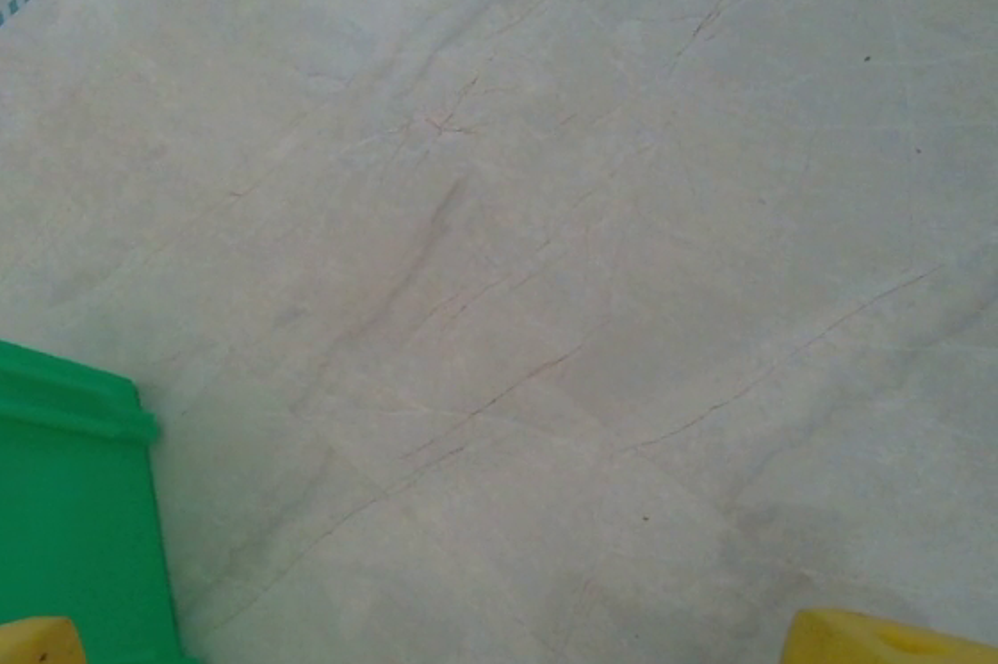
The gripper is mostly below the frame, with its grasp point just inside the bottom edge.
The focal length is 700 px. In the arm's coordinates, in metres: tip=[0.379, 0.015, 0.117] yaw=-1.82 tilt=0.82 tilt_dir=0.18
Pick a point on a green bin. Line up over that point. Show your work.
Green bin: pixel (6, 486)
Where the gripper would land: (593, 614)
Gap right in the image ≈ -0.145 m
Gap up in the image ≈ 0.035 m
Image right, in the arm's axes = (cos(yaw), sin(yaw)) = (cos(-1.82), sin(-1.82)) = (-0.247, -0.969)
Image up, in the arm's axes = (-sin(yaw), cos(yaw)) = (0.969, -0.247)
Move = gap right · image right + gap up · image up = -0.145 · (-0.247, -0.969) + 0.035 · (0.969, -0.247) = (0.070, 0.132) m
Target = tip + move = (0.379, 0.015) + (0.070, 0.132) = (0.449, 0.147) m
Distance to move = √(0.070² + 0.132²) = 0.149 m
Lined up before moving (within 0.02 m)? 0.149 ≥ 0.02, so no
